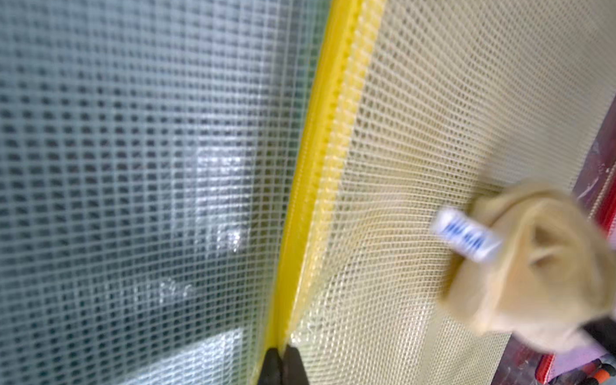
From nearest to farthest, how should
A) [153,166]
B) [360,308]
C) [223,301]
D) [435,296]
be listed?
1. [153,166]
2. [223,301]
3. [360,308]
4. [435,296]

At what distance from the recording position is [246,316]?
103mm

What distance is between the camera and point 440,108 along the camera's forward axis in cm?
11.1

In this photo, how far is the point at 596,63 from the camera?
0.589ft

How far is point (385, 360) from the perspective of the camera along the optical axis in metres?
0.153

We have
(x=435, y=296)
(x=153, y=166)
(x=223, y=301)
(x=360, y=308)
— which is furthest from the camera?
(x=435, y=296)

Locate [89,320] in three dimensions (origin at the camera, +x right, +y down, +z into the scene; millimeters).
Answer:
(-60, 33, 75)

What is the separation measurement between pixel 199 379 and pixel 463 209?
0.131 metres

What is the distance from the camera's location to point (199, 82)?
68 mm

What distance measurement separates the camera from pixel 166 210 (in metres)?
0.076

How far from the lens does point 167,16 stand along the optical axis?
0.198 feet

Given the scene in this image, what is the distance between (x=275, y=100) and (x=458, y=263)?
13.0 cm

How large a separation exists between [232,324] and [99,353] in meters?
0.040

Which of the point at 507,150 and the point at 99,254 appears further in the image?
the point at 507,150

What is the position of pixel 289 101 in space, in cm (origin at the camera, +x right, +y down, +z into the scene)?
(-0.6, -2.4, 8.3)

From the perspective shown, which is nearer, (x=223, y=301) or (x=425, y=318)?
(x=223, y=301)

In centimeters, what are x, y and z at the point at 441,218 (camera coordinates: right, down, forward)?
(5.7, 1.1, 13.3)

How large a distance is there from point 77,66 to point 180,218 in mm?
41

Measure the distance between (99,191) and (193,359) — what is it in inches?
2.44

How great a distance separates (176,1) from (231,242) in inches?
2.43

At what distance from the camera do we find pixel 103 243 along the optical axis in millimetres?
71

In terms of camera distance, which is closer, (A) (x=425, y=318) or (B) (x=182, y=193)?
(B) (x=182, y=193)

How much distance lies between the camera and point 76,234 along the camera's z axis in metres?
0.066
